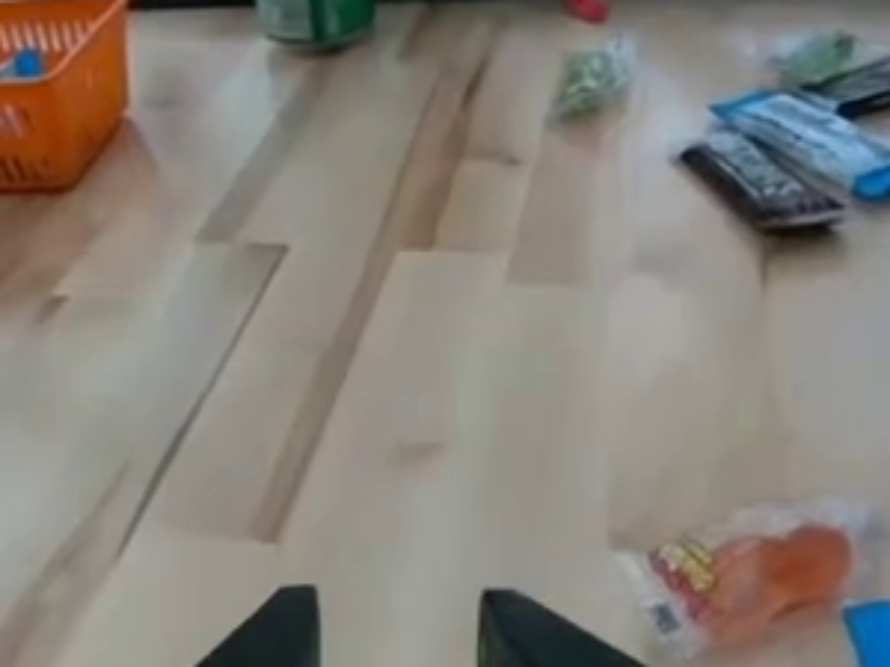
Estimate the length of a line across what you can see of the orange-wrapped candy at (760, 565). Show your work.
Real size: about 2.9 cm
Edges: (739, 511), (783, 624)
Size in pixels = sqrt((783 - 739)^2 + (624 - 511)^2) = 121 px
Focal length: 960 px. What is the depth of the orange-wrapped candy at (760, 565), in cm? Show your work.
Distance = focal length * real size / size in pixels = 960 * 2.9 / 121 = 23.0 cm
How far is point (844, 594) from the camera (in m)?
0.232
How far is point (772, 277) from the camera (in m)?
0.330
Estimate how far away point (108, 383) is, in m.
0.332
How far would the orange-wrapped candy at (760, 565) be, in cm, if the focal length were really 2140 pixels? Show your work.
Distance = focal length * real size / size in pixels = 2140 * 2.9 / 121 = 51.3 cm
